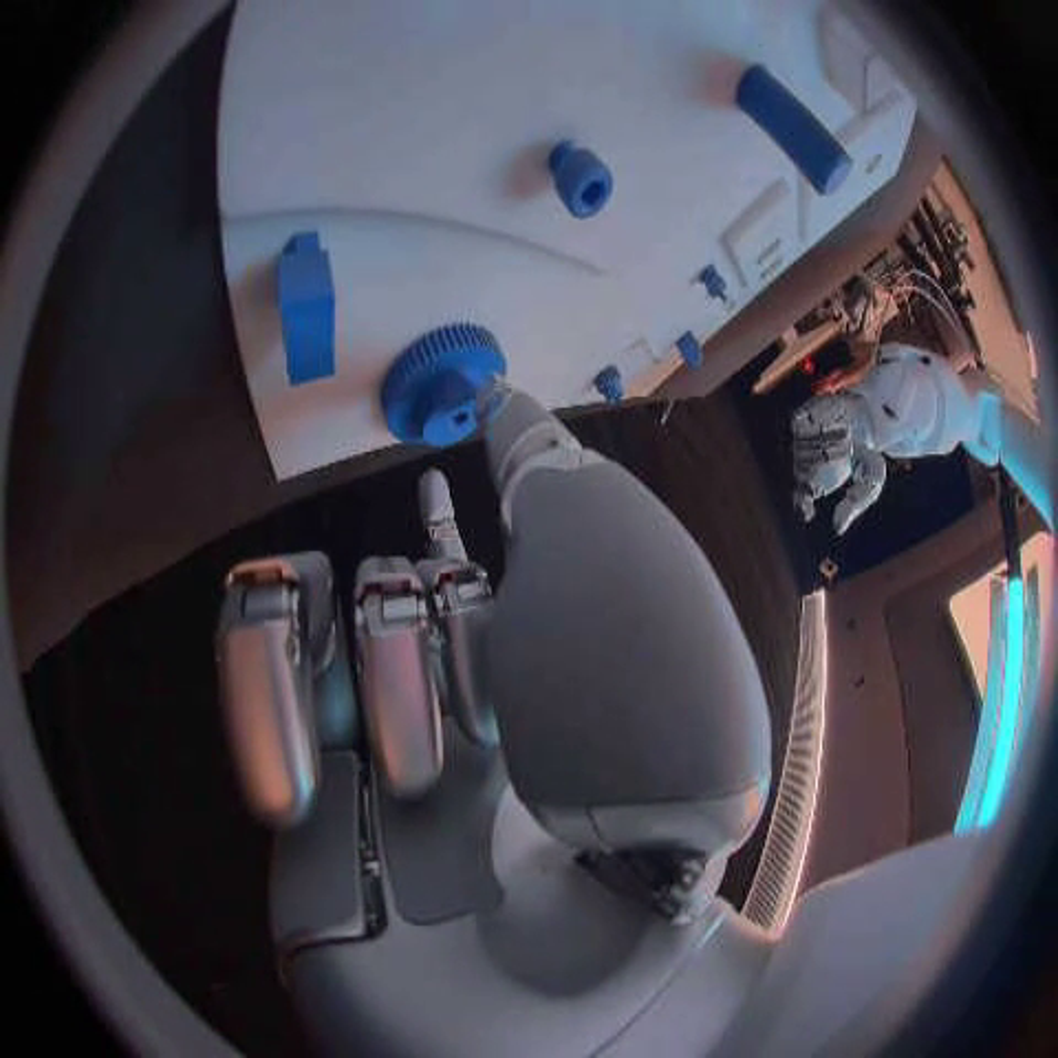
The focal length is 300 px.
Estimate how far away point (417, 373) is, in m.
0.10
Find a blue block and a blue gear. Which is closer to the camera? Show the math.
Blue block: pixel (307, 307), depth ≈ 4.6 cm
Blue gear: pixel (441, 386), depth ≈ 11.1 cm
Comparison: 4.6 < 11.1
Closer: blue block
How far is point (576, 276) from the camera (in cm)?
11.5
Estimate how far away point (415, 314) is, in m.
0.09
